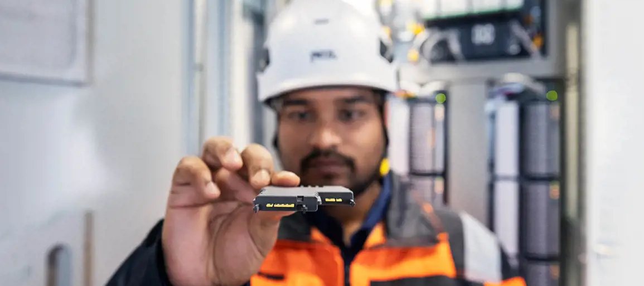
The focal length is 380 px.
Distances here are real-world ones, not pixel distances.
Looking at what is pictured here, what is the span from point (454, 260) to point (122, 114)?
623mm

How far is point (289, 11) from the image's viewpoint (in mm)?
748

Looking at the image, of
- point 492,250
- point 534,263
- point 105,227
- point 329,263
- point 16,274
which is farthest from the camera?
point 534,263

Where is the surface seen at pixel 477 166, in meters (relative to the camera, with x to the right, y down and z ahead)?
(0.41, 0.06, 1.00)

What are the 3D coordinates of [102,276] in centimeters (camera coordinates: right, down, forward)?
(-31, 19, 54)

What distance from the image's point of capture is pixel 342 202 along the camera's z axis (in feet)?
1.22

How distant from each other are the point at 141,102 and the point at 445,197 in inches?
31.1

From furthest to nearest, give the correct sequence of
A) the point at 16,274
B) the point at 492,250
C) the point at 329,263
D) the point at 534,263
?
the point at 534,263 → the point at 492,250 → the point at 329,263 → the point at 16,274

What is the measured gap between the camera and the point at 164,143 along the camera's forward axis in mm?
605

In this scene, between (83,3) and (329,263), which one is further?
(329,263)

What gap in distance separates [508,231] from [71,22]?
0.99m

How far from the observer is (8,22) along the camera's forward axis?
432 millimetres

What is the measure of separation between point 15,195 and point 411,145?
82 cm

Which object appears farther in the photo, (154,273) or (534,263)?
(534,263)

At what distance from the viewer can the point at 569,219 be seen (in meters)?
0.94

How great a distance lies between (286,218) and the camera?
0.71 meters

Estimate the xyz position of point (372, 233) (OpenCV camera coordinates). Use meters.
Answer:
(0.09, 0.17, 0.71)

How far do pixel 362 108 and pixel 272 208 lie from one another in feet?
1.37

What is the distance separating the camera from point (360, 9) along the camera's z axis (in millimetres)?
737

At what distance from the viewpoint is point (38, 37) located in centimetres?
45

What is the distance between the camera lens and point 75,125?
49 centimetres

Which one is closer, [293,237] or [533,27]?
[293,237]

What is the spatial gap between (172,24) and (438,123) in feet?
2.24
